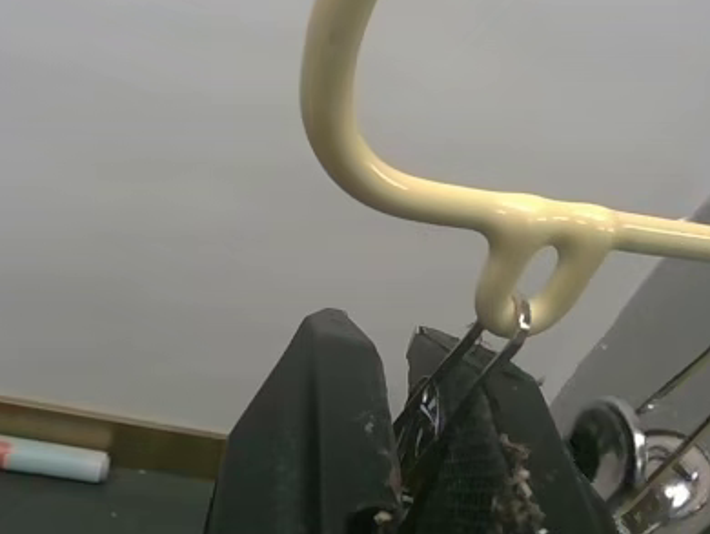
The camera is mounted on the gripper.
- For this image, is the camera closer to pixel (68, 445) or not, when compared with pixel (561, 522)? Yes or no?
- no
- For this image, is the camera closer to pixel (50, 421) or not, when compared with pixel (554, 516)? Yes or no?
- no
- For this image, is the camera closer to pixel (570, 274) or not, when compared with pixel (456, 438)? Yes or no?
- no
- Where along the depth axis is pixel (350, 144), counting from the camera? Tell me briefly.
- It's 3 in away.
- How long would a straight line from pixel (350, 144) to pixel (561, 522) be? Tell me briefly.
- Around 2 in, point to point.
